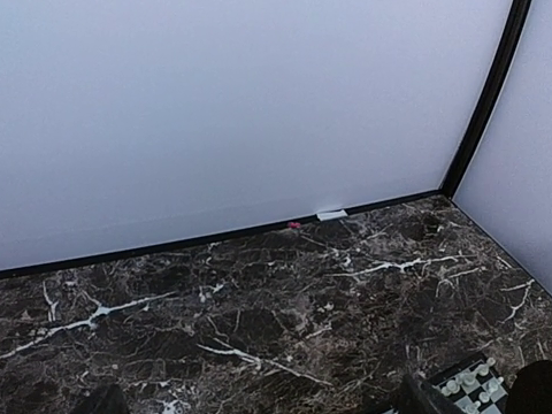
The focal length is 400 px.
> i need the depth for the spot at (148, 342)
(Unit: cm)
Approximately 44.5 cm
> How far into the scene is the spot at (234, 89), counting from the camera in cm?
Approximately 50.8 cm
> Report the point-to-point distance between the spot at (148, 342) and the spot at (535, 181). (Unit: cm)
Approximately 79.5 cm
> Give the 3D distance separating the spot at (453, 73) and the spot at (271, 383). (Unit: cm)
Approximately 64.5 cm
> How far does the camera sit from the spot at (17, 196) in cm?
Approximately 44.0 cm
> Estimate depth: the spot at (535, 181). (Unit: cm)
Approximately 72.5 cm
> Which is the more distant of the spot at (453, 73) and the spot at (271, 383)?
The spot at (453, 73)
